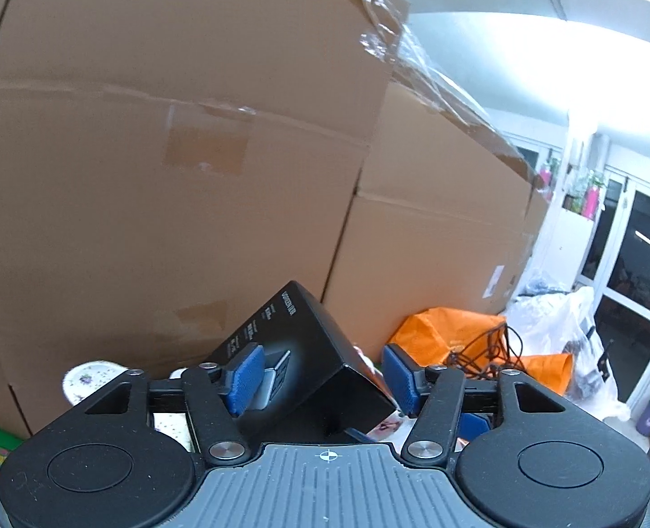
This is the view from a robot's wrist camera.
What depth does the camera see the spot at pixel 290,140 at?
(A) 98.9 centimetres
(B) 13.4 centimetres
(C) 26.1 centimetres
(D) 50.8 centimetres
(C)
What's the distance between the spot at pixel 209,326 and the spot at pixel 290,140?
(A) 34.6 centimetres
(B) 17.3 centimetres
(B)
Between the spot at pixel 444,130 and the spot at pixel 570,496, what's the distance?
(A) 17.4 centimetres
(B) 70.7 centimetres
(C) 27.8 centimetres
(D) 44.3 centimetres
(D)
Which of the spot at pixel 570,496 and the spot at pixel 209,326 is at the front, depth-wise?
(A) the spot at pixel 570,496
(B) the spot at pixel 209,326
(A)
